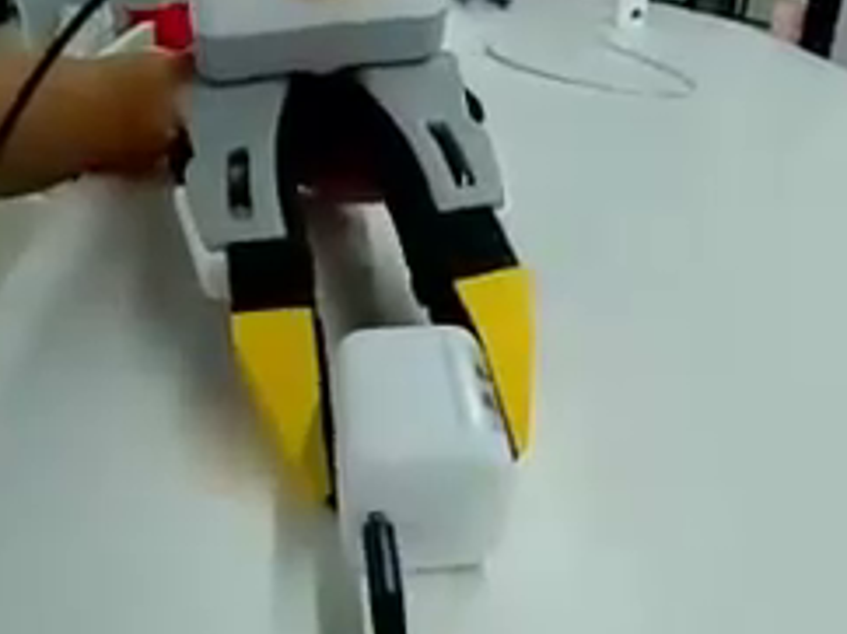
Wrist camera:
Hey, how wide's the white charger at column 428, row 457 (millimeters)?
About 35 mm.
